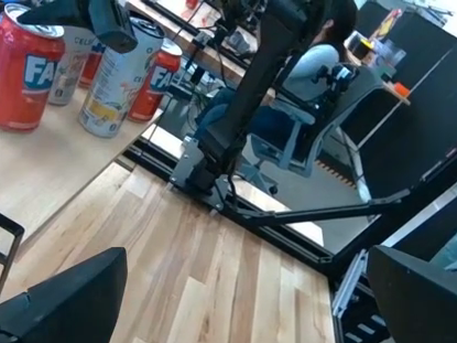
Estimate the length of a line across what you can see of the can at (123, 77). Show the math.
Actual size: about 5.1 cm
Edge pixels: (101, 66), (140, 86)
Size in pixels = sqrt((140 - 101)^2 + (86 - 66)^2) = 44 px
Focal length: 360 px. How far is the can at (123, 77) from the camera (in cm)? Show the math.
Depth = focal length * actual size / size in pixels = 360 * 5.1 / 44 = 41.7 cm
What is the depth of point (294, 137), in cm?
251.2
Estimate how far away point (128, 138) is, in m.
0.52
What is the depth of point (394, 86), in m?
4.48
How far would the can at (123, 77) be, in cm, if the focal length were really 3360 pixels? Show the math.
Depth = focal length * actual size / size in pixels = 3360 * 5.1 / 44 = 389.5 cm
